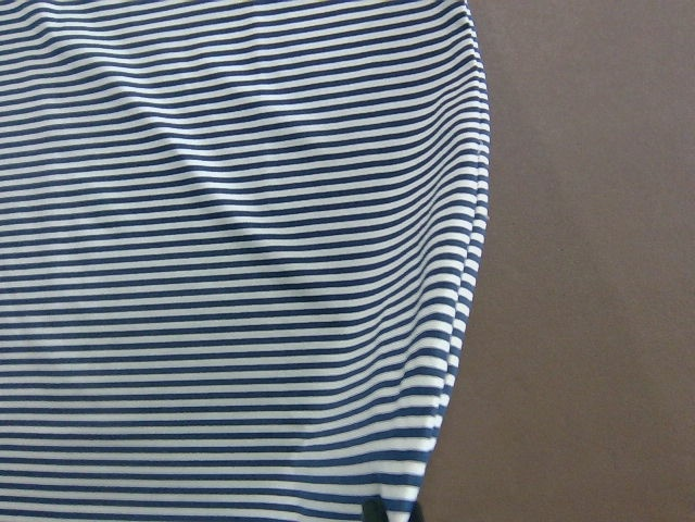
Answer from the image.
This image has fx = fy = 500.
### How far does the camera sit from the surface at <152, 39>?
The camera is 10.8 inches from the surface at <152, 39>.

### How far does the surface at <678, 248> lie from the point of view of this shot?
It's 8.7 inches away.

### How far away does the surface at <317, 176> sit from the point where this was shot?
It's about 9.7 inches away.

